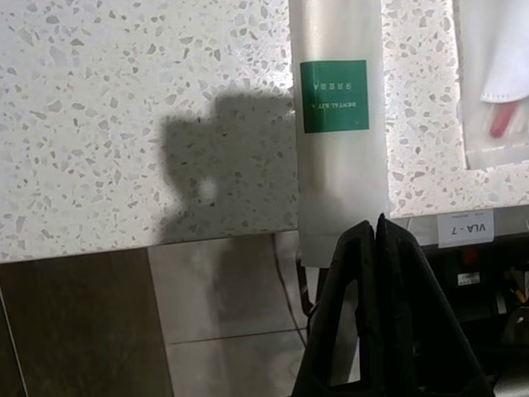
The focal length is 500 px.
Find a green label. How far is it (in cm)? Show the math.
Location: (331, 79)
Edges: (332, 61), (336, 130)
Span in pixels = sqrt((336 - 332)**2 + (130 - 61)**2) = 69 px
Actual span ~ 2.7 cm
Depth = focal length * actual span / span in pixels = 500 * 2.7 / 69 = 19.6 cm
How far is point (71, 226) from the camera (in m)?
0.22
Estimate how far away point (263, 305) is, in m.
1.17
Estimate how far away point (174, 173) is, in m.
0.22
